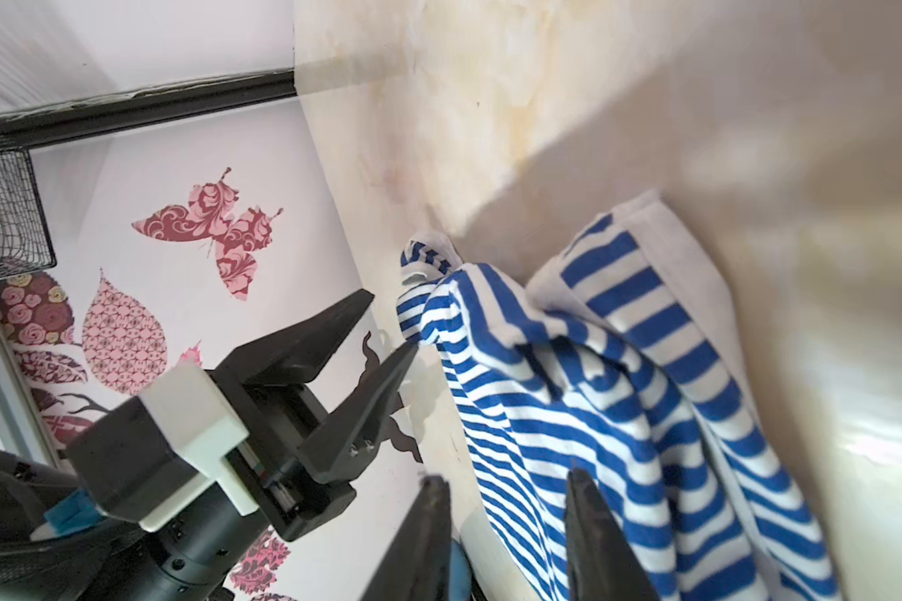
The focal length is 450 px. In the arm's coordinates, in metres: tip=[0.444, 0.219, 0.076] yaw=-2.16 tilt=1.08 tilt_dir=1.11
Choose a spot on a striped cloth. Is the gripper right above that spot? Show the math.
Striped cloth: pixel (591, 364)
Spot straight below the gripper: (605, 435)
Offset right in the image ~ -0.007 m
Offset up in the image ~ 0.016 m
Image right, in the arm's axes = (cos(yaw), sin(yaw)) = (cos(-2.16), sin(-2.16)) = (-0.556, -0.831)
Image up, in the arm's axes = (-sin(yaw), cos(yaw)) = (0.831, -0.556)
Move = offset right * image right + offset up * image up = -0.007 * (-0.556, -0.831) + 0.016 * (0.831, -0.556) = (0.017, -0.003) m
Target = tip + move = (0.444, 0.219) + (0.017, -0.003) = (0.461, 0.216) m
Distance to move = sqrt(0.017**2 + (-0.003)**2) = 0.017 m
Lined up (within 0.02 m)? 0.017 < 0.02, so yes
